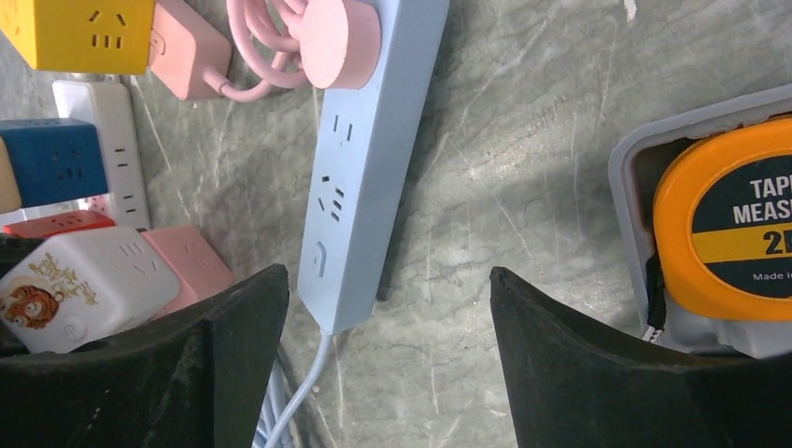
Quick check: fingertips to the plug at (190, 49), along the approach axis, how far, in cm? 14.9 cm.
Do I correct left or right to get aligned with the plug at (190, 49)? Left.
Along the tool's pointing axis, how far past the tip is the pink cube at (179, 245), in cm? 9.7 cm.
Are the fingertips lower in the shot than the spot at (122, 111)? Yes.
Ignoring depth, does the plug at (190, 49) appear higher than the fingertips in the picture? Yes.
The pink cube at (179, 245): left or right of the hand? Left.
